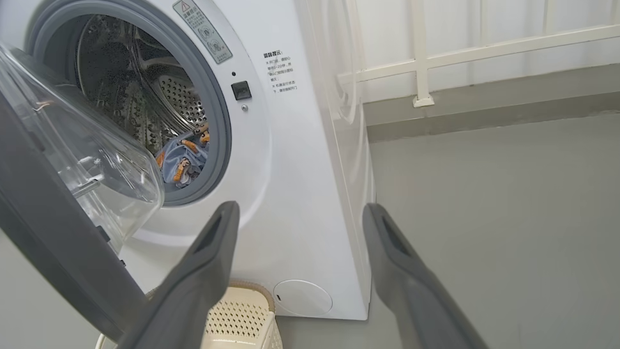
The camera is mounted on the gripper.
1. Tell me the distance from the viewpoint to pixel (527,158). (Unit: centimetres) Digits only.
82.3
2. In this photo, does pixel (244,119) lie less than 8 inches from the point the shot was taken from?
no
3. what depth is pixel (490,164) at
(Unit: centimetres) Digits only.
84.3
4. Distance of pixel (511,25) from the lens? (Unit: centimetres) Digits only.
93.3
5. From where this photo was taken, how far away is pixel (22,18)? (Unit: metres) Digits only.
0.354
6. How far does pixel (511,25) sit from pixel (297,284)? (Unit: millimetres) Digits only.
981
